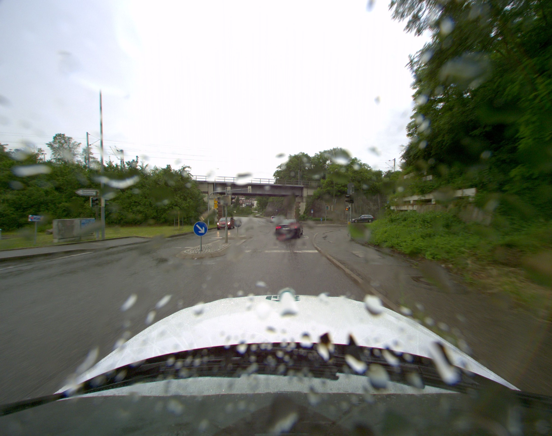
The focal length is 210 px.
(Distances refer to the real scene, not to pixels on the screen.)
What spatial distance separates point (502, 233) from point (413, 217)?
4813 millimetres

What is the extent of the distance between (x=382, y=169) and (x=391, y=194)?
32.1m

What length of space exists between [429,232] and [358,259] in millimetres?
3142

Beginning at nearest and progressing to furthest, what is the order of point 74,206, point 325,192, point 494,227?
point 494,227 → point 74,206 → point 325,192

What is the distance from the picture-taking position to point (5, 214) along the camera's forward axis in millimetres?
22454

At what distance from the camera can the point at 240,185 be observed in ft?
151

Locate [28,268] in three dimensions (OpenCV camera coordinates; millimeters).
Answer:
(-8261, 1684, 6795)

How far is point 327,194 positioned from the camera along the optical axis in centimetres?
4500

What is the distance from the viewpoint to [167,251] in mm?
9524

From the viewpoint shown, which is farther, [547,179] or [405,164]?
[405,164]

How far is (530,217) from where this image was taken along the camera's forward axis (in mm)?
5760

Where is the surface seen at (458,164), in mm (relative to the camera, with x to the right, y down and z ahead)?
(8798, -2529, 10177)

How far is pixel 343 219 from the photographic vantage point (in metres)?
43.3

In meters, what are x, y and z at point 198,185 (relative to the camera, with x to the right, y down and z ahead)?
(-17.06, -6.35, 43.23)

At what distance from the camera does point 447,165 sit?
34.5 feet

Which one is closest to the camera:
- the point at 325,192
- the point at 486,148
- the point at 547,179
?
the point at 547,179

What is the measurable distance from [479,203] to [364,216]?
32934 millimetres

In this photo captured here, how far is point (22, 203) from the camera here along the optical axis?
23920 millimetres

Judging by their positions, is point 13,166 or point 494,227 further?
point 13,166

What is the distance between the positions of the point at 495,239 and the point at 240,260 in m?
7.13

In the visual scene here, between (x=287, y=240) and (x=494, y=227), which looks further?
(x=287, y=240)

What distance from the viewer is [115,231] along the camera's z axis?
877 inches

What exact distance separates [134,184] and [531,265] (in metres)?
40.4
